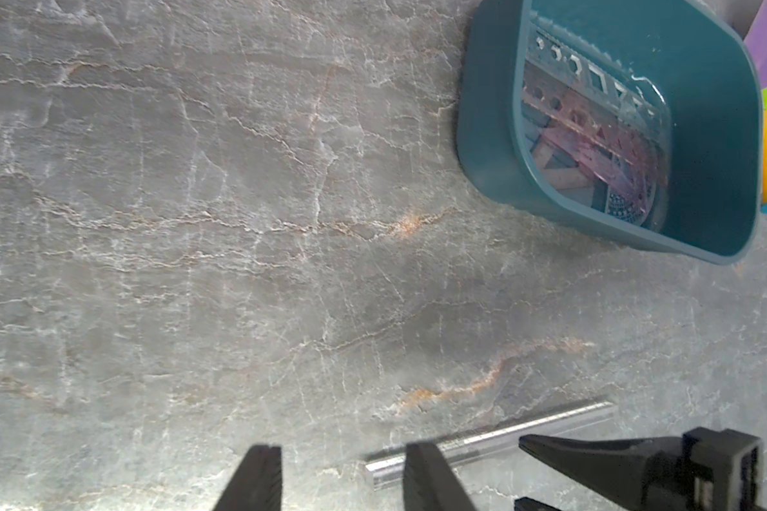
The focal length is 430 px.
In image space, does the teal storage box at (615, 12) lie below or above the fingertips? above
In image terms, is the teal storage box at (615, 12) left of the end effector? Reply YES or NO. NO
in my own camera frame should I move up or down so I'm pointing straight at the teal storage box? up
